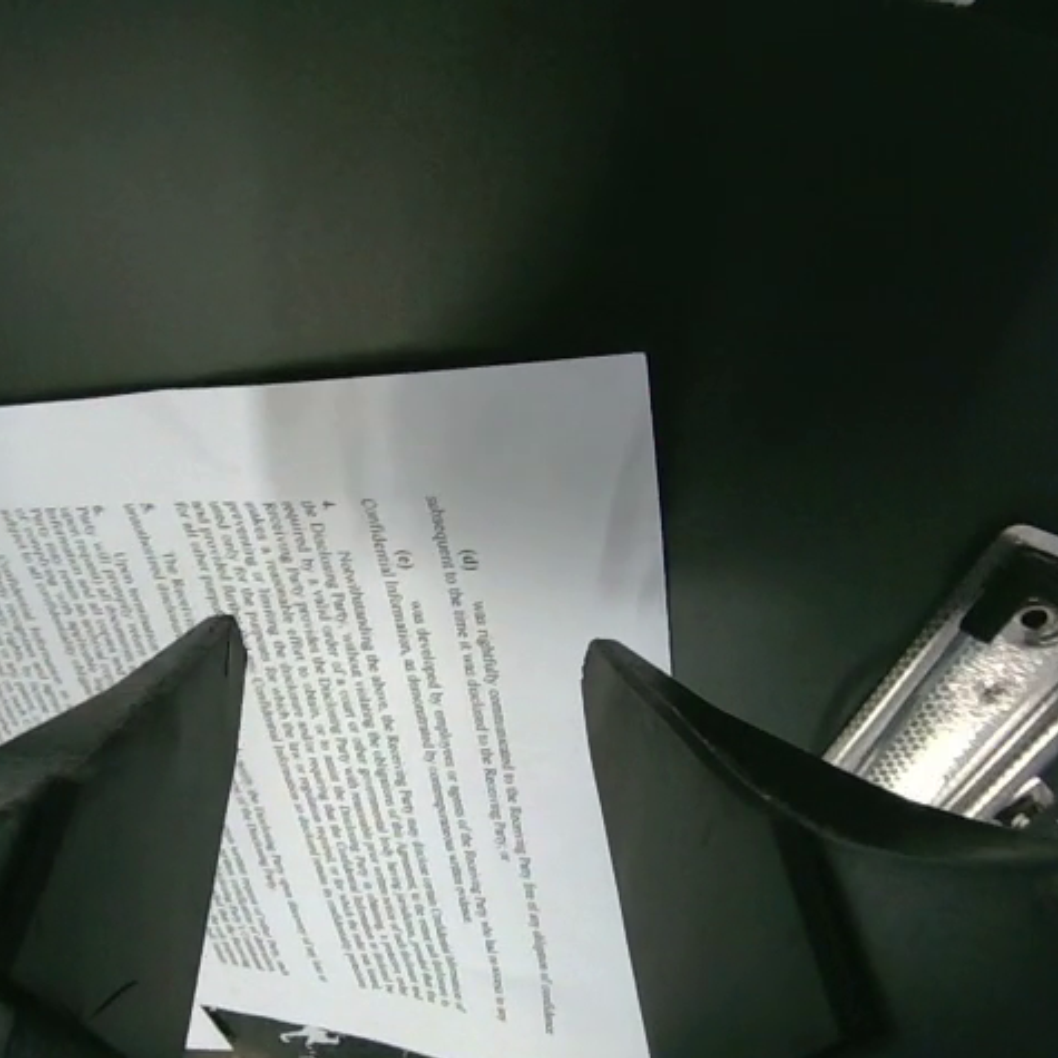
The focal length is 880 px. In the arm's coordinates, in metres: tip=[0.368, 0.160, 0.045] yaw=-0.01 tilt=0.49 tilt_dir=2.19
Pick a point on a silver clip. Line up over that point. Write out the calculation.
Silver clip: at (981, 709)
Going straight down, the gripper lands at: (444, 584)
Error right in the picture ≈ 0.098 m
Error up in the picture ≈ -0.011 m
Picture right, in the arm's axes = (cos(yaw), sin(yaw)) = (cos(-0.01), sin(-0.01)) = (1.000, -0.010)
Picture up, in the arm's axes = (-sin(yaw), cos(yaw)) = (0.010, 1.000)
Move = error right × picture right + error up × picture up = 0.098 × (1.000, -0.010) + (-0.011) × (0.010, 1.000) = (0.098, -0.012) m
Goal = tip + move = (0.368, 0.160) + (0.098, -0.012) = (0.466, 0.148) m
Distance to move = √(0.098² + (-0.012)²) = 0.099 m
Lined up before moving (within 0.02 m)? 0.099 ≥ 0.02, so no
